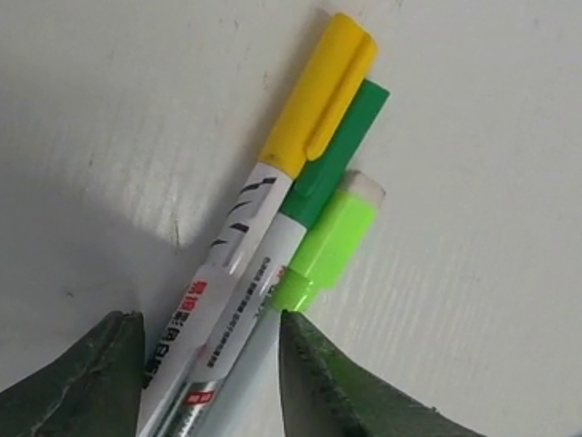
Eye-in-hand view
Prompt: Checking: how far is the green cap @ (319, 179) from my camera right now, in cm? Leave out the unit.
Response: 16

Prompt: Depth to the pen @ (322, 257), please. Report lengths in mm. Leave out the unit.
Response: 160

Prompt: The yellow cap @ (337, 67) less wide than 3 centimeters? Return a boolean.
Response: True

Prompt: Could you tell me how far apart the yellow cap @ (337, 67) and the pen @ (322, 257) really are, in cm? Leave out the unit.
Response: 5

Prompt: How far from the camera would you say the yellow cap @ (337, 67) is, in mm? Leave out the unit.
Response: 151

